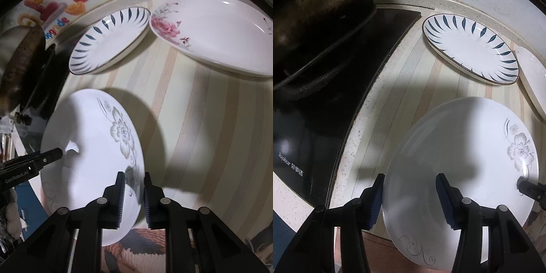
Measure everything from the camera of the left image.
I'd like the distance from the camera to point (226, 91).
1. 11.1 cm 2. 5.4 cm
1. 11.1 cm
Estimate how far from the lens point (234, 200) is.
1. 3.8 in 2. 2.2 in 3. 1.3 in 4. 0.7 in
1. 3.8 in
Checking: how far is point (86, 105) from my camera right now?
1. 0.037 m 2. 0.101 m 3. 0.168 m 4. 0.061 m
3. 0.168 m
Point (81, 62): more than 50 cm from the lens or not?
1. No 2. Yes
1. No
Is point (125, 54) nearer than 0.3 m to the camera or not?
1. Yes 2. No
1. Yes
